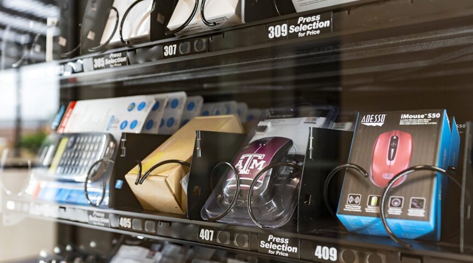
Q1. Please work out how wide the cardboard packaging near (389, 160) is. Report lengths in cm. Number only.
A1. 11

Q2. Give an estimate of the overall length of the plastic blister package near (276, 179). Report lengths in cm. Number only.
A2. 17

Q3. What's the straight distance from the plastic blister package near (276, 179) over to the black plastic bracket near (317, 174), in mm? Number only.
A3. 68

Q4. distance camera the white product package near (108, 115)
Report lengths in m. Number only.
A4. 1.05

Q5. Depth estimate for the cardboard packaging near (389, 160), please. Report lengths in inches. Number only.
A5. 28

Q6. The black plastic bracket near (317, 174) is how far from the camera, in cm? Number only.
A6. 75

